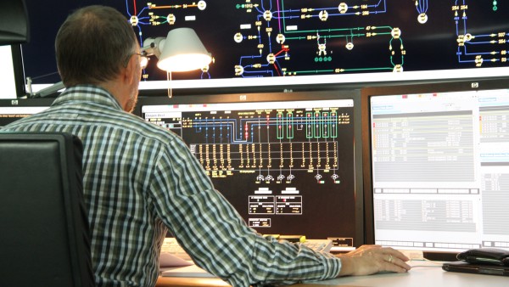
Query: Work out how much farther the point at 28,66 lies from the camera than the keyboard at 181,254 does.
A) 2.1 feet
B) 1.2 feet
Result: A
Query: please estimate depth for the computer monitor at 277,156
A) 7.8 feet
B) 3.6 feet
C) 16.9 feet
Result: A
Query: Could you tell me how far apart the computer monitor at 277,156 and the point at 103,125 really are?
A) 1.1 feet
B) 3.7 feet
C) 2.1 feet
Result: C
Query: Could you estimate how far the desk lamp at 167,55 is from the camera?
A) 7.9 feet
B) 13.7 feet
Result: A
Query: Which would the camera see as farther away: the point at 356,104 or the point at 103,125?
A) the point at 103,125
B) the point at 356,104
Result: B
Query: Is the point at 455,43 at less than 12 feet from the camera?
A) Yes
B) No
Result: A
